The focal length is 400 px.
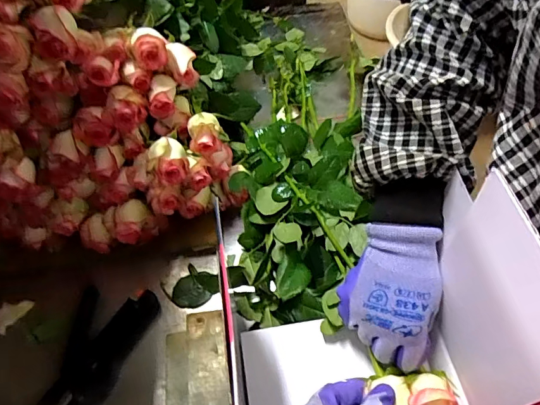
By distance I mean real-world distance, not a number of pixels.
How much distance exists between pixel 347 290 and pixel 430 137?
5.89 inches

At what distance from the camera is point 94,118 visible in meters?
0.48

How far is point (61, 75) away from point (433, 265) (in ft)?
1.45

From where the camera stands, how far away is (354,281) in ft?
1.17

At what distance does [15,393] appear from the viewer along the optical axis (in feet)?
1.58

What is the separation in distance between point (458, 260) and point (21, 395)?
0.52 meters

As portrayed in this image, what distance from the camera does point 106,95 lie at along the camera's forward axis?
49.3cm

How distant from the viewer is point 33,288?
0.53m

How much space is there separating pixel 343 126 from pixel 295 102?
17.9 centimetres

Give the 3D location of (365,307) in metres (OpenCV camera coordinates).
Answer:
(0.081, 0.089, 0.341)

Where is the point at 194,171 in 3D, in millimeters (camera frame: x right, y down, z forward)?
(-96, -39, 511)

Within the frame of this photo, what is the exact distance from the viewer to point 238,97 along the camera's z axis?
26.03 inches

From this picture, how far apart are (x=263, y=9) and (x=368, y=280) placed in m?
0.82

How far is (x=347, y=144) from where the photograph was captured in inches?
21.67

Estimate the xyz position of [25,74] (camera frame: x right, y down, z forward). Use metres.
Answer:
(-0.262, -0.136, 0.432)

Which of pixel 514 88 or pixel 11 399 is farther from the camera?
pixel 11 399

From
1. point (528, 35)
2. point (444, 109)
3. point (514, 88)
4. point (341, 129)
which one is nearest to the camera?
point (528, 35)

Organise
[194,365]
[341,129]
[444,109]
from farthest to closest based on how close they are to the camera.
[341,129] → [194,365] → [444,109]

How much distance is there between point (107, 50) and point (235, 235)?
0.29m

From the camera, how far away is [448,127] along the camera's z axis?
0.32m

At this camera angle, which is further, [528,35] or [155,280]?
[155,280]

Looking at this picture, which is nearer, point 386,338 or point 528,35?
point 528,35

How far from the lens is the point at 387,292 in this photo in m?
0.34
